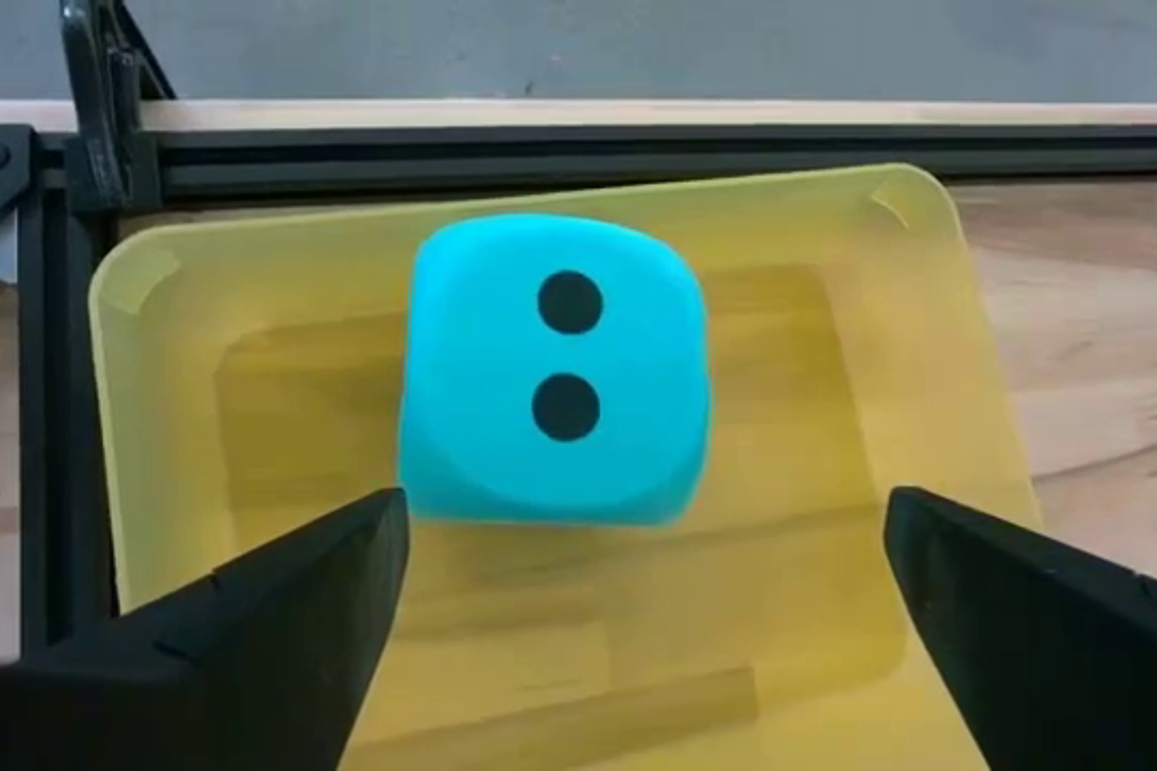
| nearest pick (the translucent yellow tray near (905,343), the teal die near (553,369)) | teal die |
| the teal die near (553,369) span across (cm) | 7.5 |
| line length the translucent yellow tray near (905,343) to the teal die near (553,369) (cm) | 16.1 |
